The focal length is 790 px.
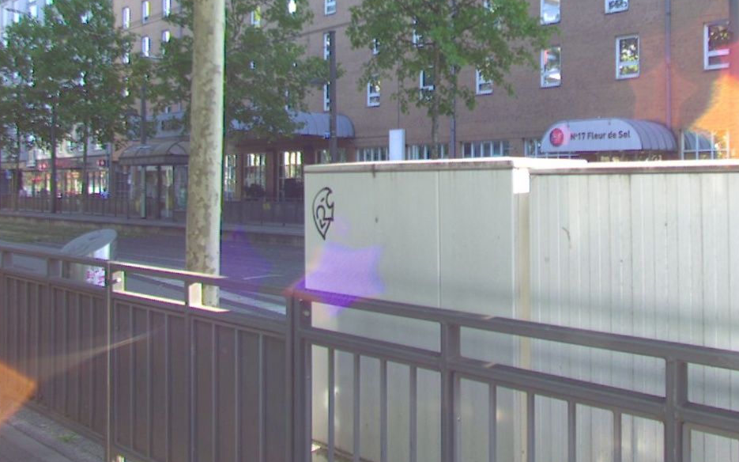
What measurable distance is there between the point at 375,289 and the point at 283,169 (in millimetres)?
37532

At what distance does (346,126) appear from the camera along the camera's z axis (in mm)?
44074

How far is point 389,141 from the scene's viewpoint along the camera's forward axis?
4172cm

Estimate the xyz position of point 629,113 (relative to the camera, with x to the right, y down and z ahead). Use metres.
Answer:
(10.58, -4.62, 31.05)

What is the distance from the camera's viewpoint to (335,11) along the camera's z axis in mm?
44788

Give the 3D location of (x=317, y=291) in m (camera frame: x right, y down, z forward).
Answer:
(-0.80, 0.91, 12.61)

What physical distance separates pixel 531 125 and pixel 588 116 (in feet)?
9.95

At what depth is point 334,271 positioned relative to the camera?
51.1 feet

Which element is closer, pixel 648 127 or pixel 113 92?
pixel 648 127

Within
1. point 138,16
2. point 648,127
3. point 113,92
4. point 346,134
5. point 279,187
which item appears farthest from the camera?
point 138,16

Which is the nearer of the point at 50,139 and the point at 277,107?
the point at 277,107

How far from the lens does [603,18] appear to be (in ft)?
104

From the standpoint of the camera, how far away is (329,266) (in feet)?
56.2

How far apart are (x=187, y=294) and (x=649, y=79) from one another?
80.9ft

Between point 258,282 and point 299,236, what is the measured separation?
35.9 ft

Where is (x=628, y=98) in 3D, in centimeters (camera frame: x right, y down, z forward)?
(1057, -523, 3103)

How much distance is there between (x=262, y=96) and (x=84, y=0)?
1450 cm

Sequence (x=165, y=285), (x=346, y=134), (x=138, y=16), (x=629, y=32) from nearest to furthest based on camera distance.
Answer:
(x=165, y=285) → (x=629, y=32) → (x=346, y=134) → (x=138, y=16)

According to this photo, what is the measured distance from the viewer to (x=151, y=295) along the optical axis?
416 inches

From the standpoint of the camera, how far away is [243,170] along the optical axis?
5308cm

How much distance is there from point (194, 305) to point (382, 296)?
2992 millimetres

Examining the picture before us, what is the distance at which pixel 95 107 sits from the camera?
124 feet

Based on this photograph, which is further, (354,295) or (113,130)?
(113,130)
